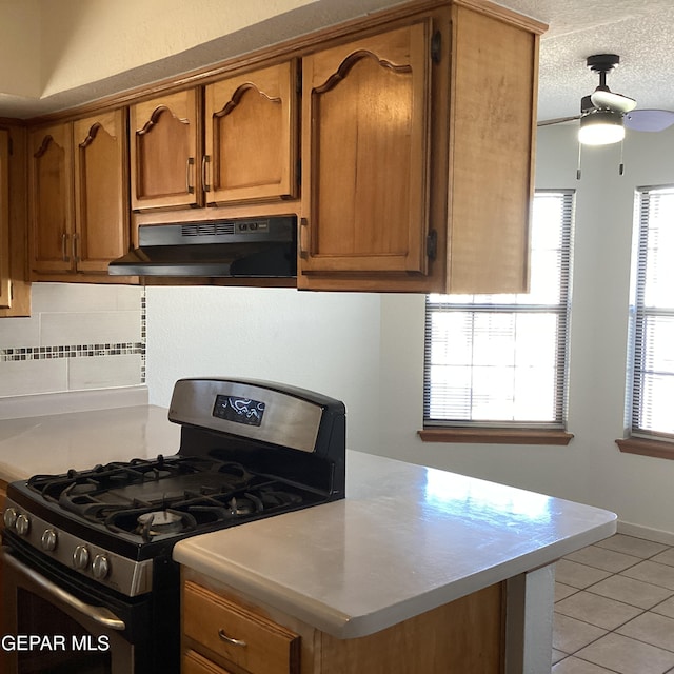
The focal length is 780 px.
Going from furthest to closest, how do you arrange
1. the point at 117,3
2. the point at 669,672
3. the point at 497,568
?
the point at 669,672
the point at 117,3
the point at 497,568

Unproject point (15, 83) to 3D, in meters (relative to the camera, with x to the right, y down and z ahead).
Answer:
(-1.11, -0.87, 2.68)

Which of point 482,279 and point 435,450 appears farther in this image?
point 435,450

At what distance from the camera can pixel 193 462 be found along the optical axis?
2.37 meters

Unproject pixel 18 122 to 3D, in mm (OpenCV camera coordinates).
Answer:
(-1249, -840, 3053)

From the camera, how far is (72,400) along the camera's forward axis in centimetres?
323

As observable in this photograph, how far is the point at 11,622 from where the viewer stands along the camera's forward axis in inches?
84.0

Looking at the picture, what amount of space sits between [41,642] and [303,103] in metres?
1.55

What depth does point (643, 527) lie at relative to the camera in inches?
176

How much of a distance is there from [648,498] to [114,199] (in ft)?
11.2

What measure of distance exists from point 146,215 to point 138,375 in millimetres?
1024

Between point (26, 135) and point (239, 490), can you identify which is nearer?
point (239, 490)

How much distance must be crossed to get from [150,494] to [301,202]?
0.87 meters

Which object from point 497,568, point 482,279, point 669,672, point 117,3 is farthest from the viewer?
point 669,672

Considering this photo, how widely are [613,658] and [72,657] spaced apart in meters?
2.14

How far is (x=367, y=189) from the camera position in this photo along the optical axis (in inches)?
74.5

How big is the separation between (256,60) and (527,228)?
873mm

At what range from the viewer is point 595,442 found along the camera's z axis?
4.62 m

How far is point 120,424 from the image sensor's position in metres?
3.01

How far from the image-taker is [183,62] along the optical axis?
2268mm

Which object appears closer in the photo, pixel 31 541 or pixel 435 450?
pixel 31 541

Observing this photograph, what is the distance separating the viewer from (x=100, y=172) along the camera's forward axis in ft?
9.07

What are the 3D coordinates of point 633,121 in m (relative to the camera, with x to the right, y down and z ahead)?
(1.37, -1.00, 3.60)
